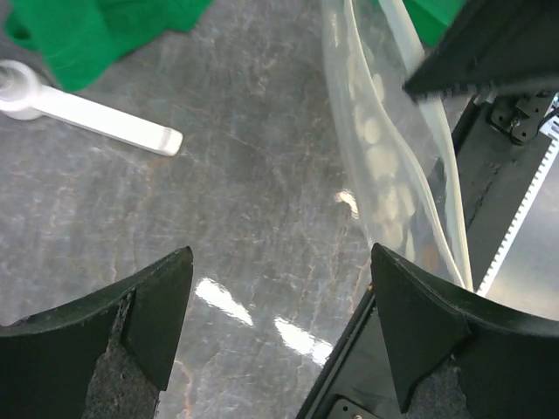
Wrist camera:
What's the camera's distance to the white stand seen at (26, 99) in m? ~0.366 meters
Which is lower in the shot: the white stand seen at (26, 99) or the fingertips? The fingertips
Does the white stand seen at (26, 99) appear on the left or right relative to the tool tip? Left
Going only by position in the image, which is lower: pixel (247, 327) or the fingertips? Pixel (247, 327)
